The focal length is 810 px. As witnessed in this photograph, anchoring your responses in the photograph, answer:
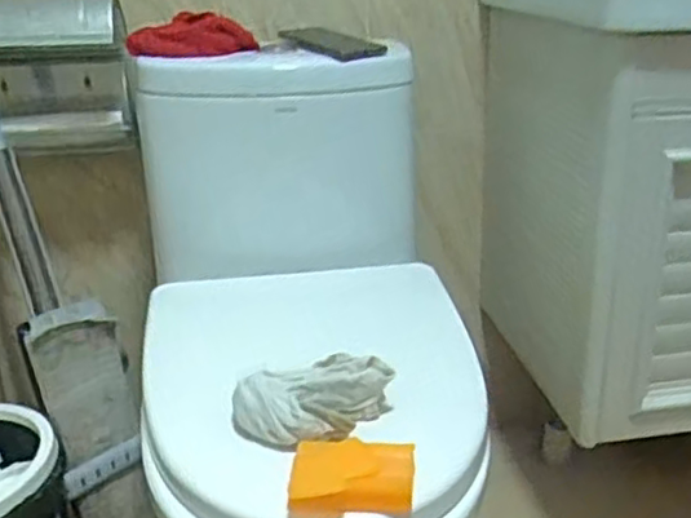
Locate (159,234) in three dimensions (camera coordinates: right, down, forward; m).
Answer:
(-0.239, -0.030, 1.082)

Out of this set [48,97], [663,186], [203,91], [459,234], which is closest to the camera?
[663,186]

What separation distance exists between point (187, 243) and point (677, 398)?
0.676 metres

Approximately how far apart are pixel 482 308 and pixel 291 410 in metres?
0.669

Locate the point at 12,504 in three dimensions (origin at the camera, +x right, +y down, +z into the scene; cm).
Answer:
(-35.7, 26.5, 89.6)

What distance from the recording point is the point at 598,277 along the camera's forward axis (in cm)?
90.5

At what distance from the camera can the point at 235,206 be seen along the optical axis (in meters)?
1.055

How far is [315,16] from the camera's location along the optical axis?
116.6 cm

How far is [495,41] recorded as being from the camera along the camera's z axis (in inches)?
46.22

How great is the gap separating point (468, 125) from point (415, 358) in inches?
18.75

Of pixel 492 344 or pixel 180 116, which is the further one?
pixel 492 344

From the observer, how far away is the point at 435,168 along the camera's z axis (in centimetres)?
127.2

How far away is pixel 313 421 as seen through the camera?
2.317 ft

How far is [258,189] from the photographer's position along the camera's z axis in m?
1.045

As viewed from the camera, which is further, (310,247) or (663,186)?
(310,247)

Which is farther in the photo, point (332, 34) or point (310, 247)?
point (332, 34)

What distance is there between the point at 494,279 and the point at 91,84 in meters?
0.646

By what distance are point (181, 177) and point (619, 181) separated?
0.534 metres

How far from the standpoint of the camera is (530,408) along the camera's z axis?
4.452ft

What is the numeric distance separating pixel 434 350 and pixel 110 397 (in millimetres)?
455

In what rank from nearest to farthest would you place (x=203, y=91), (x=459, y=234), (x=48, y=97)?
1. (x=203, y=91)
2. (x=48, y=97)
3. (x=459, y=234)

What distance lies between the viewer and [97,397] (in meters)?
1.076

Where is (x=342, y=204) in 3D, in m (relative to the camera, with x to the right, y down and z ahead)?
(-0.002, -0.068, 1.037)
